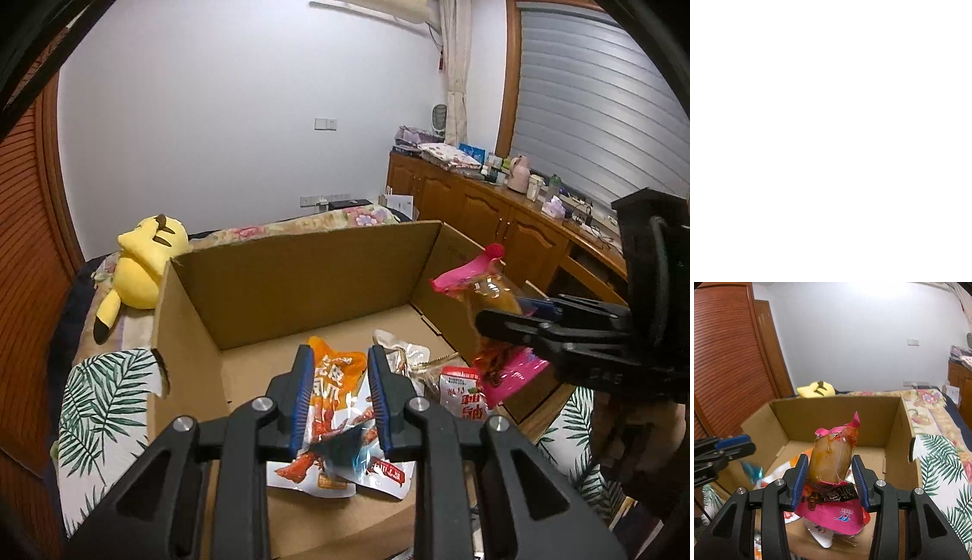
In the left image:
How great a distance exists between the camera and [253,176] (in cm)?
168.0

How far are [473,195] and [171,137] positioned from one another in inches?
76.17

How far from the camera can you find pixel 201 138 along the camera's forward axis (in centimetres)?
134.1

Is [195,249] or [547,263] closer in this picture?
[195,249]

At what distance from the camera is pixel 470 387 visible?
22.3cm

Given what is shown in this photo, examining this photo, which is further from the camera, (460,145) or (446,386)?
(460,145)

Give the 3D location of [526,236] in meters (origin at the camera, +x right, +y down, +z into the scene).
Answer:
(0.969, -0.261, 1.133)

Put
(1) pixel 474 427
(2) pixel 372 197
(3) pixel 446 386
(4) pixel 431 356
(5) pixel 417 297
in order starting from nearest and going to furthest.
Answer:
1. (1) pixel 474 427
2. (3) pixel 446 386
3. (4) pixel 431 356
4. (5) pixel 417 297
5. (2) pixel 372 197

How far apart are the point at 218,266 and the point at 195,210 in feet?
5.76

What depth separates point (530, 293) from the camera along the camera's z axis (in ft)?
0.68

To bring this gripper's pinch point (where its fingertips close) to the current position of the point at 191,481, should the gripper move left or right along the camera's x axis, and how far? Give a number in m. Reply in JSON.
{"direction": "left", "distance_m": 0.040}

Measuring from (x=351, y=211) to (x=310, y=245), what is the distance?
1095mm

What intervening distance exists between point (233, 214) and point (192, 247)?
0.95 meters

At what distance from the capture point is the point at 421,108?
184.7 cm

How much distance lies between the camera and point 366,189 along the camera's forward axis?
2155 millimetres

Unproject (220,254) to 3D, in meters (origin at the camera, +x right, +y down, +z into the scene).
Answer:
(-0.106, -0.027, 0.213)

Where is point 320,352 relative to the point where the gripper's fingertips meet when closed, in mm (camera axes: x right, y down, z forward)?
(-23, 33, 132)

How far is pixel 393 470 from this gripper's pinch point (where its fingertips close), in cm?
12.8

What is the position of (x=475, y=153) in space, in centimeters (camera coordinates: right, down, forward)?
(95.9, -95.9, 157.3)

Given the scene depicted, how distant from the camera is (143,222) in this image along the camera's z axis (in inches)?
26.48

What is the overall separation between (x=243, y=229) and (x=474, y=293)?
1.11 m

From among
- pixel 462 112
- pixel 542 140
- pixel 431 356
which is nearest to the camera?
pixel 431 356

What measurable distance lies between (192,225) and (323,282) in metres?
1.80

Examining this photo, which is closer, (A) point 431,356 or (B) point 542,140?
(A) point 431,356

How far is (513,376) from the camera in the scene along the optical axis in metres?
0.15

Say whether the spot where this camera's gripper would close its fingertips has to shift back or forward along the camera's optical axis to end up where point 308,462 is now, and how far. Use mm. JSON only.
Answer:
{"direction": "forward", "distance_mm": 33}

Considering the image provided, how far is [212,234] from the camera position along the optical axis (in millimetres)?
1036
